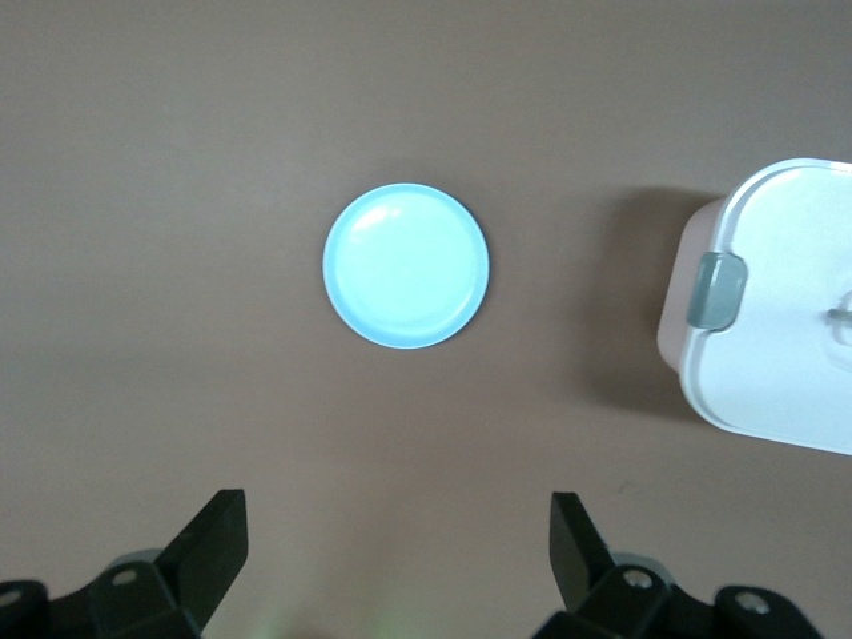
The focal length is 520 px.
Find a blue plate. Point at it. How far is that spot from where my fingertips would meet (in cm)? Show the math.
Where the fingertips would meet: at (397, 520), depth ~ 16.4 cm
Blue plate: at (406, 252), depth ~ 58.6 cm
Forward = object depth - fingertip depth = 58.6 - 16.4 = 42.2 cm
Right of the fingertips ~ -1.6 cm
Down from the fingertips ~ -14.5 cm
Total distance = sqrt(forward**2 + right**2 + down**2) = sqrt(42.2**2 + (-1.6)**2 + (-14.5)**2) = 44.7 cm
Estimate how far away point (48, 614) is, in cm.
10.2
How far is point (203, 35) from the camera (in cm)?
56.6
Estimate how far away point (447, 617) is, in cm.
67.1
